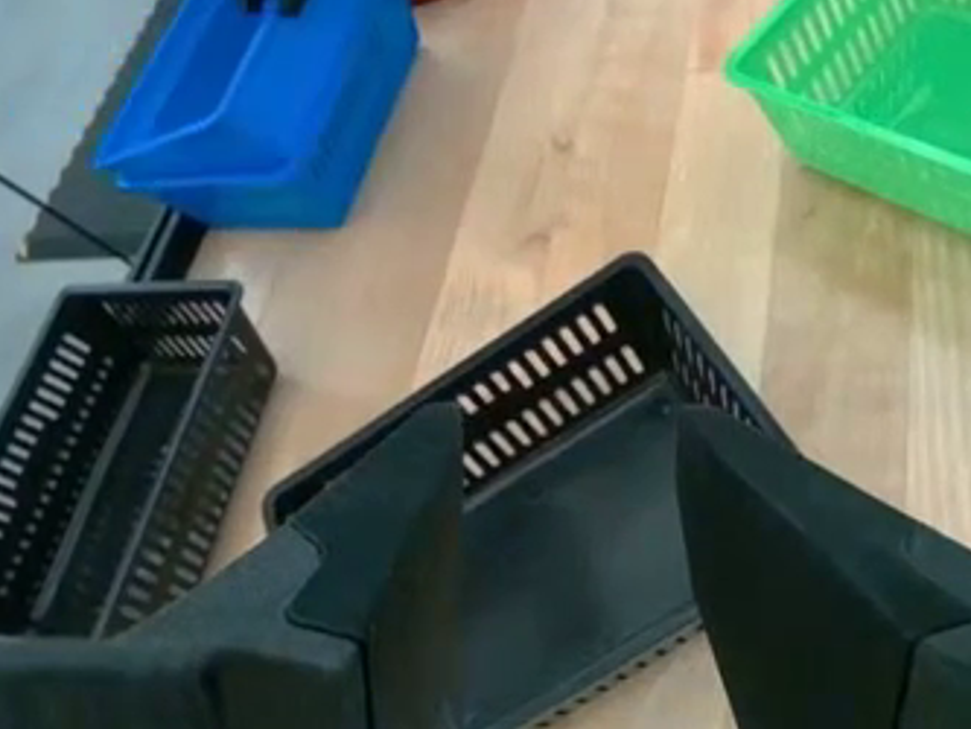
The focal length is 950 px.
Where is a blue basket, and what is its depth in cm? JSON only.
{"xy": [243, 135], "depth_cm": 39.8}
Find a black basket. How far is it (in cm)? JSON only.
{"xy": [77, 543], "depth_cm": 42.0}
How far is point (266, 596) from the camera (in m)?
0.06
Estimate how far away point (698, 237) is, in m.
0.37
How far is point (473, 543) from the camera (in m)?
0.34
